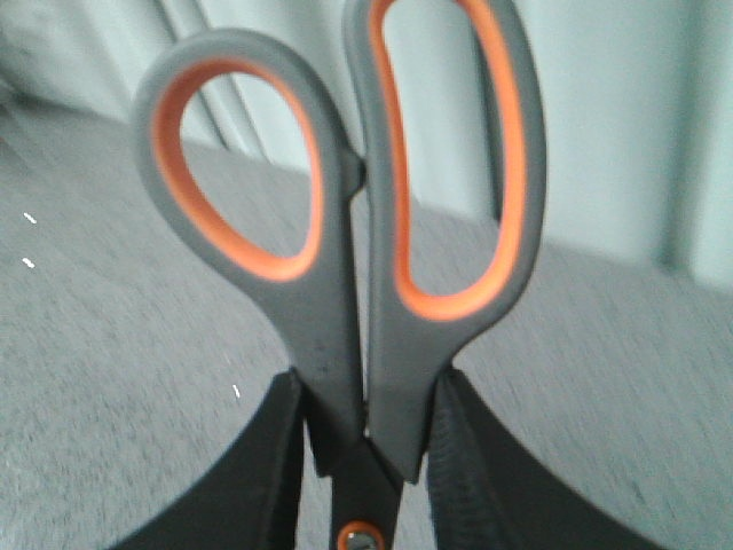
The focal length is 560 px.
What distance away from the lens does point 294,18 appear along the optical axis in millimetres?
474

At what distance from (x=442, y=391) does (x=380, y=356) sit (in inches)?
0.62

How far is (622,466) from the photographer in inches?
12.82

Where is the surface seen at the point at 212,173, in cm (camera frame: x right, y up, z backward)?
(-17.9, 10.1, -63.5)

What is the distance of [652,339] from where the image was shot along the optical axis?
379 millimetres

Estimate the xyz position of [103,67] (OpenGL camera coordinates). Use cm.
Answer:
(-32.5, 23.8, -68.8)

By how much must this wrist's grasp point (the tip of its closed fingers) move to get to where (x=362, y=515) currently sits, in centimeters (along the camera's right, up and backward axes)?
(-0.3, -2.3, -0.5)

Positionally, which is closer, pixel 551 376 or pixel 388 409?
pixel 388 409

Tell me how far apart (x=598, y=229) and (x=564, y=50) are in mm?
147

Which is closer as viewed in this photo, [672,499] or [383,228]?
[383,228]

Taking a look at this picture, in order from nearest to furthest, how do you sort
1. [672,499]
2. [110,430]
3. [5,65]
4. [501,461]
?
1. [501,461]
2. [672,499]
3. [110,430]
4. [5,65]

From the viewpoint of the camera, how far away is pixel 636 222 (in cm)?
42.7

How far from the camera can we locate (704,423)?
0.33 m

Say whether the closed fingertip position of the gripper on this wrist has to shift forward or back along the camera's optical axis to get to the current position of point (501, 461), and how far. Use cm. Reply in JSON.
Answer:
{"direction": "back", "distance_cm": 3.9}

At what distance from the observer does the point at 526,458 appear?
0.08 meters

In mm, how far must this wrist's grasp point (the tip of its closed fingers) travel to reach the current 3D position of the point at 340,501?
21

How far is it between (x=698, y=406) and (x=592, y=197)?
0.532 ft

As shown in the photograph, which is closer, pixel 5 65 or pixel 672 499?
pixel 672 499

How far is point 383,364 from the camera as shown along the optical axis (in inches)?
4.39

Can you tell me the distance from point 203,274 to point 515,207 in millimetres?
449

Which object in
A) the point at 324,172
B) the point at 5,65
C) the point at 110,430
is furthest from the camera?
the point at 5,65

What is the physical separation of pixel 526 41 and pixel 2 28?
2.896 ft

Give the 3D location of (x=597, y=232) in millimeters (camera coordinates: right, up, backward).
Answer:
(178, 24, -443)

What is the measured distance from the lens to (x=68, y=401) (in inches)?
17.44

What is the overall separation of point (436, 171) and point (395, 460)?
393mm

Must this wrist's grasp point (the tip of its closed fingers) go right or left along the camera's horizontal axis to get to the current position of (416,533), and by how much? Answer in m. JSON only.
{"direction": "right", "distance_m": 0.025}

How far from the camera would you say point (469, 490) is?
0.07 m
